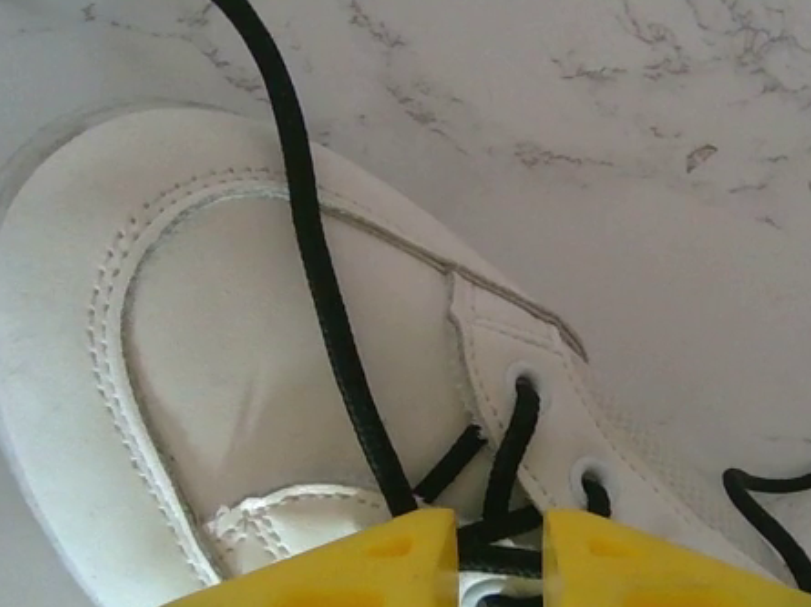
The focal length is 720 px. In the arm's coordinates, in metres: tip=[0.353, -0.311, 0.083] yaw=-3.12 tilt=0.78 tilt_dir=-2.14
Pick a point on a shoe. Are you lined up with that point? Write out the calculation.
Shoe: pixel (186, 345)
Where the gripper would land if it went straight down: (465, 532)
Offset right in the image ≈ -0.038 m
Offset up in the image ≈ 0.027 m
Image right, in the arm's axes = (cos(yaw), sin(yaw)) = (cos(-3.12), sin(-3.12)) = (-1.000, -0.022)
Image up, in the arm's axes = (-sin(yaw), cos(yaw)) = (0.022, -1.000)
Move = offset right × image right + offset up × image up = -0.038 × (-1.000, -0.022) + 0.027 × (0.022, -1.000) = (0.039, -0.026) m
Target = tip + move = (0.353, -0.311) + (0.039, -0.026) = (0.392, -0.337) m
Length of the move = √(0.039² + (-0.026)²) = 0.047 m
Lined up (within 0.02 m)? 0.047 ≥ 0.02, so no
